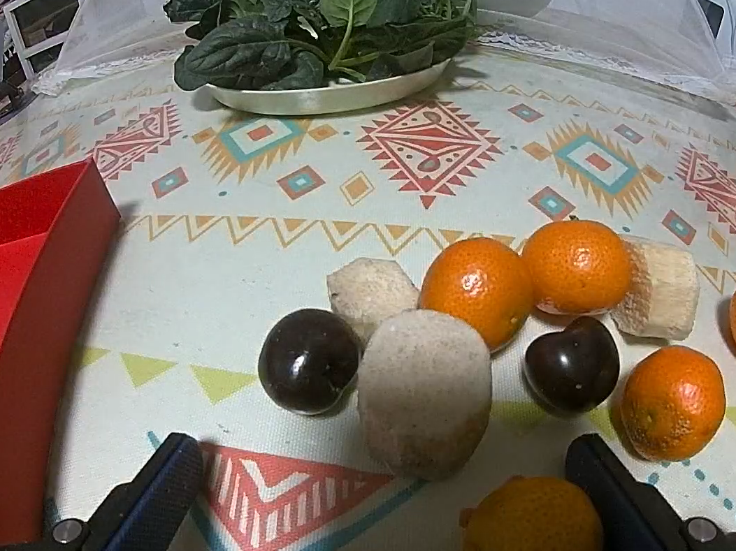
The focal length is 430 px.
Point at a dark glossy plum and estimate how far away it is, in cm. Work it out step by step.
Location: (309, 360)
Edge pixels: (279, 404), (336, 315)
Apparent span = √((336 − 279)² + (404 − 315)²) = 106 px
True span ≈ 2.8 cm
Depth = focal length × true span / apparent span = 430 × 2.8 / 106 = 11.4 cm
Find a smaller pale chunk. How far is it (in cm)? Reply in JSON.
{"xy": [367, 290], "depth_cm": 12.4}
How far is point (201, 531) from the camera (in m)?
0.10
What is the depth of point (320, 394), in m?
0.11
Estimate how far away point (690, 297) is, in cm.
11.3
